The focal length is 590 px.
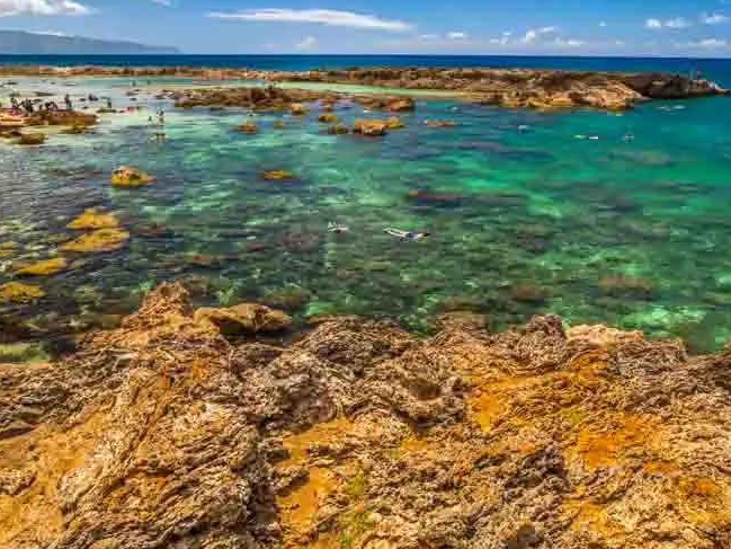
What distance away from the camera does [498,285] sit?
73.6 feet

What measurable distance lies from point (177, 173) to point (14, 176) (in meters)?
9.82

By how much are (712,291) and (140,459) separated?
2105 centimetres

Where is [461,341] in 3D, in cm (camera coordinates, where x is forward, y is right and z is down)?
(1148, 190, 126)

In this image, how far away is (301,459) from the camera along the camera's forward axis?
828cm

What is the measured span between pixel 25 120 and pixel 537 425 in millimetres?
73631

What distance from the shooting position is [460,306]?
20755 mm

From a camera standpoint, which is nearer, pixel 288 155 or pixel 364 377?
pixel 364 377

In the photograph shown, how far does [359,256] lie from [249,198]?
12.9 metres

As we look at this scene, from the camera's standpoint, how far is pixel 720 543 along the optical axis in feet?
19.6

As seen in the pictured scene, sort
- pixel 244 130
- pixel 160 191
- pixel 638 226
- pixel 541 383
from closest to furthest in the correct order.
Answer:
pixel 541 383, pixel 638 226, pixel 160 191, pixel 244 130

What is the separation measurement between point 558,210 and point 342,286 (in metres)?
16.4

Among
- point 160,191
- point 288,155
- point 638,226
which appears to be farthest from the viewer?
point 288,155

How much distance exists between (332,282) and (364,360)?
12.6 m

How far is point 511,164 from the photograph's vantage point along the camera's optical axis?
4728 centimetres

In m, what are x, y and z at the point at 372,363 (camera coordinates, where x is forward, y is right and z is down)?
(10.67, 0.19, 1.51)

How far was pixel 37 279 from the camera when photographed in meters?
24.1

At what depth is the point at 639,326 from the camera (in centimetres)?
1871

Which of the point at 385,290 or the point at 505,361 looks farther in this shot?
the point at 385,290

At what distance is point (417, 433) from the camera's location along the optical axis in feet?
28.9

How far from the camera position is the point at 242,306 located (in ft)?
64.2

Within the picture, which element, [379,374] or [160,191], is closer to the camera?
[379,374]

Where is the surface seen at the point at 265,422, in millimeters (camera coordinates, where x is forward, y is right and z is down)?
(8663, -1291, 1966)
